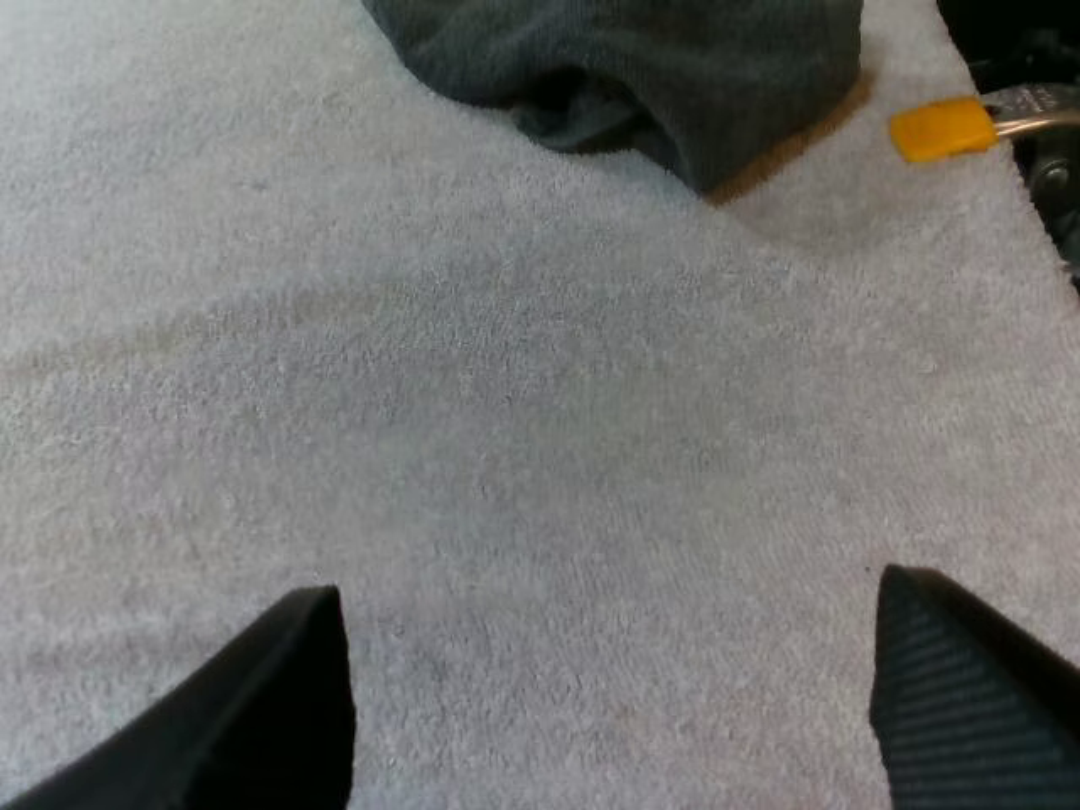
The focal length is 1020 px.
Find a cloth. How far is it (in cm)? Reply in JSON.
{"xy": [699, 83], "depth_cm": 38.1}
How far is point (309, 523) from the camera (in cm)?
33.6
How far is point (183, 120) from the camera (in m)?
0.49
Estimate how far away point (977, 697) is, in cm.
9.1
